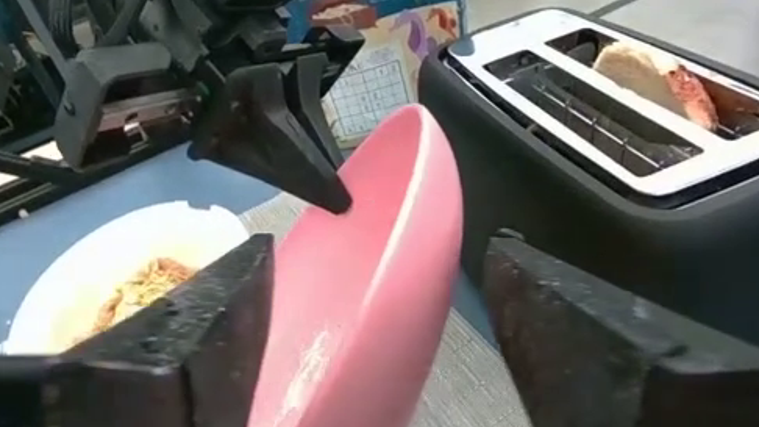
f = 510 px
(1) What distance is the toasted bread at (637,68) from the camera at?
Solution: 26.7 cm
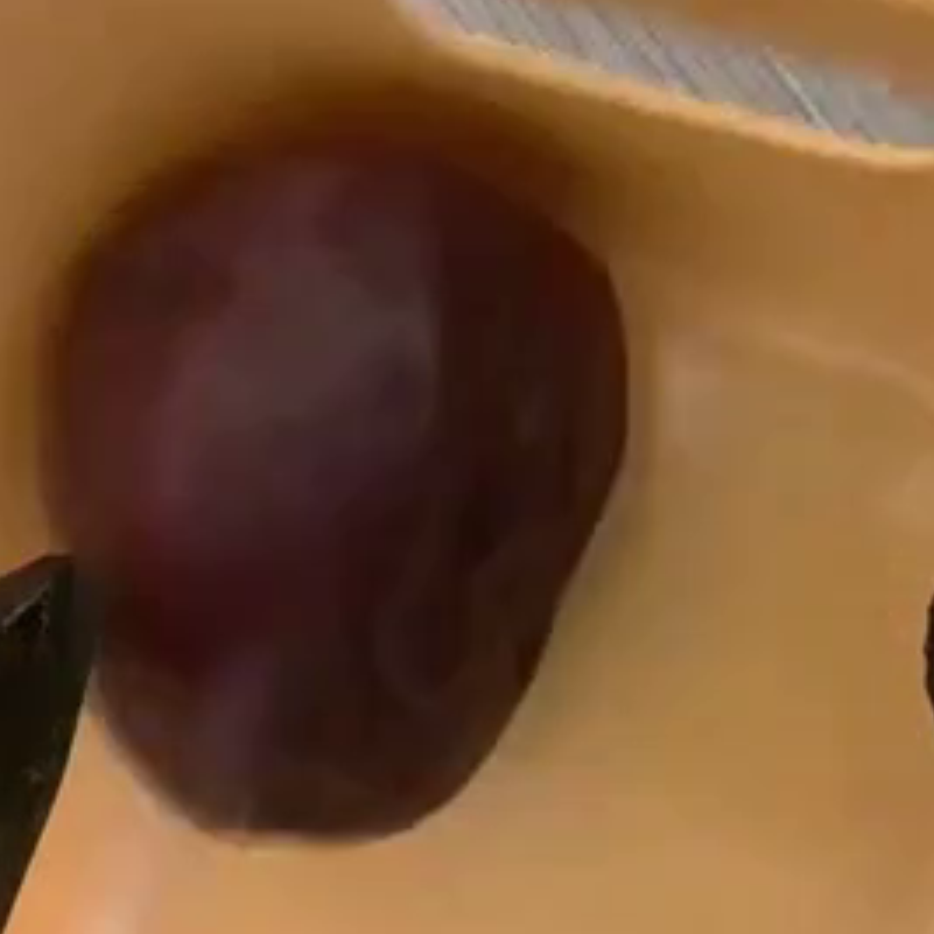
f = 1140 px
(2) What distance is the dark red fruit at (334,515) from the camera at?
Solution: 11.3 cm
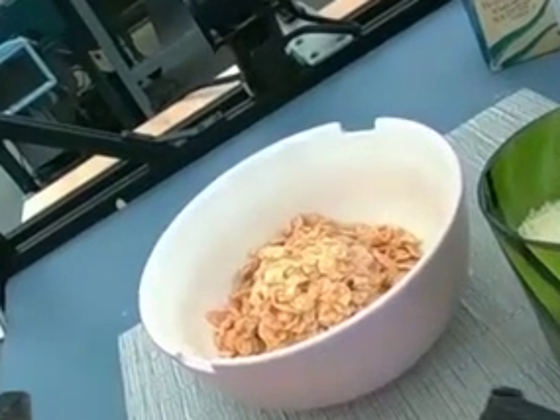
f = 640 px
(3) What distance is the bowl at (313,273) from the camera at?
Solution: 34.2 cm
